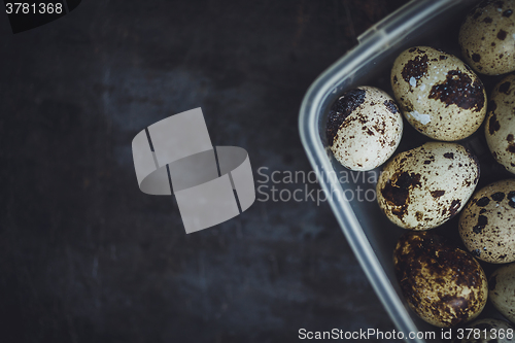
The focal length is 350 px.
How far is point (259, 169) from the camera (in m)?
0.130
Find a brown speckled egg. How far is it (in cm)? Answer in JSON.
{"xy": [426, 184], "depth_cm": 10.4}
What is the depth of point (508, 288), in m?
0.109
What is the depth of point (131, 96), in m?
0.134
